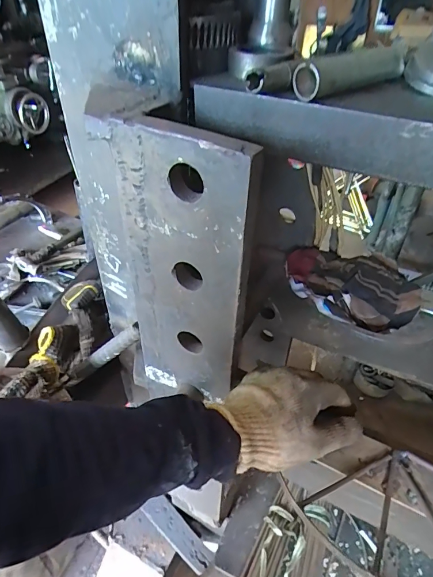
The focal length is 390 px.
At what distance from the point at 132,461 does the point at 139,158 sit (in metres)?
0.242

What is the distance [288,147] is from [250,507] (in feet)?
2.642

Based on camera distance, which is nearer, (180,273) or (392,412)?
(180,273)

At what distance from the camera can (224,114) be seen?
1.149ft

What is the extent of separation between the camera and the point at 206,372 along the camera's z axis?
44.9 centimetres

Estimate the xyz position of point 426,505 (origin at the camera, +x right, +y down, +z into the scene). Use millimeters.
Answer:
(188, 194, 349)

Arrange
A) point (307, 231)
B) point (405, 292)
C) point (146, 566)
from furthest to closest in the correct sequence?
point (146, 566) → point (307, 231) → point (405, 292)

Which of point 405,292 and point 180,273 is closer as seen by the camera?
point 180,273

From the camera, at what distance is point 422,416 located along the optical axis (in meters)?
1.477

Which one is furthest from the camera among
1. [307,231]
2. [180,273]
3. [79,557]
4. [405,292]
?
[79,557]

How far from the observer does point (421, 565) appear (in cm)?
78.6

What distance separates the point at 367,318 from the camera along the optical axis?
1.759ft

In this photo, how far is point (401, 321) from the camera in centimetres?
54.6

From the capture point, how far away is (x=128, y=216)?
0.358 metres

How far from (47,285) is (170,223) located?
556mm

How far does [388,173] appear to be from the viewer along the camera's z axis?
310 millimetres

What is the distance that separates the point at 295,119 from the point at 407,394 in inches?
56.60

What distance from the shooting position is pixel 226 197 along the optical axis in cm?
29.1

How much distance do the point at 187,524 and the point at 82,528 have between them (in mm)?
757

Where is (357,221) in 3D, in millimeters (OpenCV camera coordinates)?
(882, -415, 2435)

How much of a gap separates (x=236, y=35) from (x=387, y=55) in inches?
5.51

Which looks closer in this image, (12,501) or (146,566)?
(12,501)

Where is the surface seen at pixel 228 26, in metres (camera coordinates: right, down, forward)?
(0.012, -0.244, 0.365)
